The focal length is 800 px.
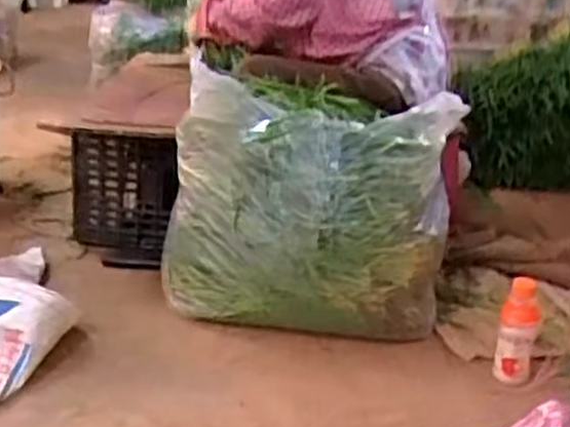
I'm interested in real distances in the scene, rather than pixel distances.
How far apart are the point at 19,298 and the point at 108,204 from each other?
45.4 cm

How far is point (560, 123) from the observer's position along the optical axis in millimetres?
2230

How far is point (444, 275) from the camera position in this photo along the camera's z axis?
172.3cm

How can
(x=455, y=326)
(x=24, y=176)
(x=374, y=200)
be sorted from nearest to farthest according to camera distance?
(x=374, y=200)
(x=455, y=326)
(x=24, y=176)

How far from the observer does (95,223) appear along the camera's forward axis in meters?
1.842

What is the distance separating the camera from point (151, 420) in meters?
1.275

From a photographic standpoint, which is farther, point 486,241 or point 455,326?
point 486,241

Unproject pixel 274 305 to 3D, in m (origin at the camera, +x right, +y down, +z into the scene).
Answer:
(-0.019, 0.171, 1.483)

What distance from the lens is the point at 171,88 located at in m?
1.845

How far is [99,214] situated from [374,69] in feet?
2.286

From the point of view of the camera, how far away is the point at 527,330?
1.360 metres

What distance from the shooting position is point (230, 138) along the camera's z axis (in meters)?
1.384

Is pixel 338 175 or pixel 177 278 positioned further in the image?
pixel 177 278

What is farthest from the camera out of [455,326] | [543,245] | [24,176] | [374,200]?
[24,176]

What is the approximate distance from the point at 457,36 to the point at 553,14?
0.297 metres

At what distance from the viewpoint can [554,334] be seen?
144.0 centimetres

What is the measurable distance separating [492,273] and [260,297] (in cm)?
54.1

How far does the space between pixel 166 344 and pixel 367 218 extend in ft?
1.431

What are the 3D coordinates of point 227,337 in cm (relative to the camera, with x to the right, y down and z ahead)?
(-10.8, 23.3, 150.1)

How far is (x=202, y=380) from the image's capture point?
1365 mm

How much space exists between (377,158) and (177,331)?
50.0 cm

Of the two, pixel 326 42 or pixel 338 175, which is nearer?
pixel 338 175

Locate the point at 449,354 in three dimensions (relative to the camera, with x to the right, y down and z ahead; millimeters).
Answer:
(308, 264, 1488)
